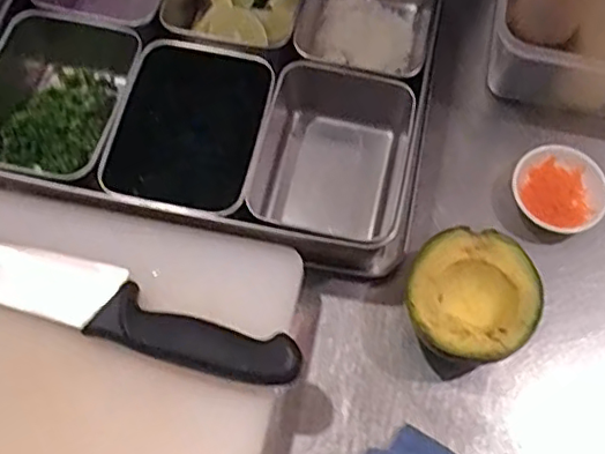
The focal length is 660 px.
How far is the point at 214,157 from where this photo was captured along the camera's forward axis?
0.538 m

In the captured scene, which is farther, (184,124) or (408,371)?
(184,124)

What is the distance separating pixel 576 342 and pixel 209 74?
0.347 m

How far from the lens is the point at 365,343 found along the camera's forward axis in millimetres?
484

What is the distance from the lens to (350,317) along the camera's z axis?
0.491 metres

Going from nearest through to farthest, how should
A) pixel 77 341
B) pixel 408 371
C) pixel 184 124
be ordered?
pixel 77 341 < pixel 408 371 < pixel 184 124

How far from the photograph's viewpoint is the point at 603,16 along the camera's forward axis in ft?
1.512

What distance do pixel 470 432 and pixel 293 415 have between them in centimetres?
12.5

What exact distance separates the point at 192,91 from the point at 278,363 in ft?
0.763

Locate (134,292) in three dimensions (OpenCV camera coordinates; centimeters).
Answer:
(-11.0, 4.3, 44.0)

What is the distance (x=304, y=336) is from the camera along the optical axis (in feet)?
1.561

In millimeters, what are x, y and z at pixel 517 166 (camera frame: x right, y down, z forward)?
(173, -48, 520)

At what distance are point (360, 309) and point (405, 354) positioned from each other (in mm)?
47

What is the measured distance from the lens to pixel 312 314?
0.487 m

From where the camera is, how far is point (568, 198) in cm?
51.3

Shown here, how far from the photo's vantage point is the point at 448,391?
0.469 metres

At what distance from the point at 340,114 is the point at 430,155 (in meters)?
0.082

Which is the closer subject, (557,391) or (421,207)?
(557,391)

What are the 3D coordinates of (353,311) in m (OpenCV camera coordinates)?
(0.039, 0.063, 0.492)

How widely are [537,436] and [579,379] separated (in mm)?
53

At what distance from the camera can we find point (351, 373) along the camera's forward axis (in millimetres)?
476

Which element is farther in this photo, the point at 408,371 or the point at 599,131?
the point at 599,131

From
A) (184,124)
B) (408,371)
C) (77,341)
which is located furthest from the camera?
(184,124)
